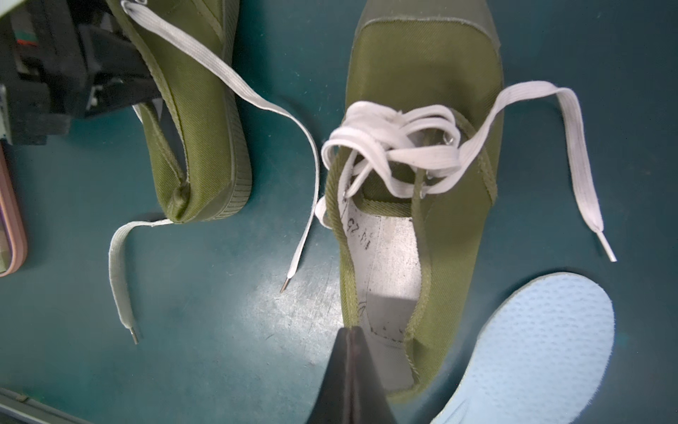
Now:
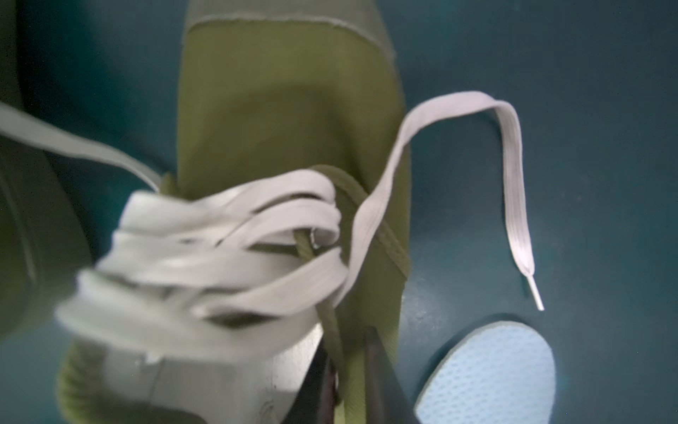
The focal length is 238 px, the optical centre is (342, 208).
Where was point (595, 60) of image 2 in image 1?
[672, 59]
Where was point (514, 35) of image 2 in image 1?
[596, 39]
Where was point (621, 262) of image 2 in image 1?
out of view
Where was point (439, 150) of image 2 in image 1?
[523, 125]
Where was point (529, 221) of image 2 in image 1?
[596, 187]
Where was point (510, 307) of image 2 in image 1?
[574, 263]
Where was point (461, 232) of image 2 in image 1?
[535, 192]
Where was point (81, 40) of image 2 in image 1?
[271, 37]
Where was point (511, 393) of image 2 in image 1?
[568, 338]
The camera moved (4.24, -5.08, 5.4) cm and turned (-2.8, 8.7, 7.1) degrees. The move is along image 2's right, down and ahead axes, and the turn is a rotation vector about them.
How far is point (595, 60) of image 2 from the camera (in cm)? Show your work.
In image 1: (672, 59)
Lens distortion: small, but non-square pixels can throw off triangulation
Estimated depth ≈ 13.2 cm
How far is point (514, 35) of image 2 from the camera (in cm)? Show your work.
In image 1: (596, 39)
Lens distortion: small, but non-square pixels can throw off triangulation
Estimated depth ≈ 13.2 cm
